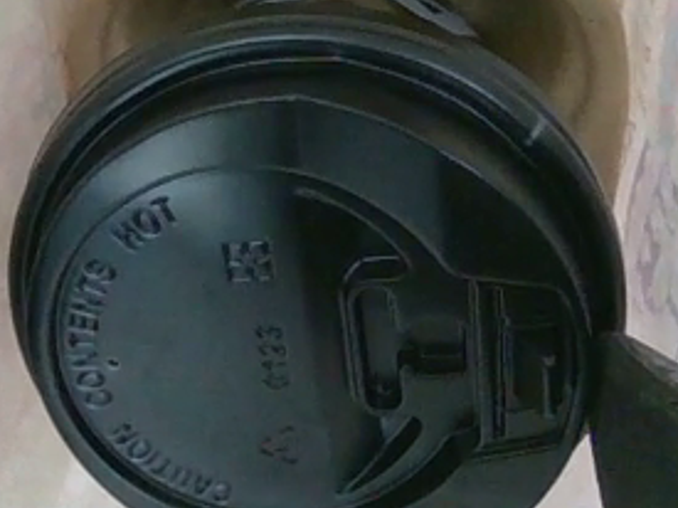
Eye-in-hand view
- Work out how far the point at (477, 427) is from the camera's viewpoint. In millimetres, please. Return JSON.
- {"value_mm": 149}
- Depth reading at the point at (469, 334) in millimetres? Return JSON.
- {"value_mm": 143}
- Distance of the point at (489, 388) from the lens in millimetres? Return JSON.
- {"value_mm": 146}
- Quick check: how far is the point at (477, 427) from the point at (469, 334) in millimetres? Return JSON.
- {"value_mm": 14}
- what is distance of the point at (341, 149) to the camera
In millimetres, please. Return JSON.
- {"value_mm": 135}
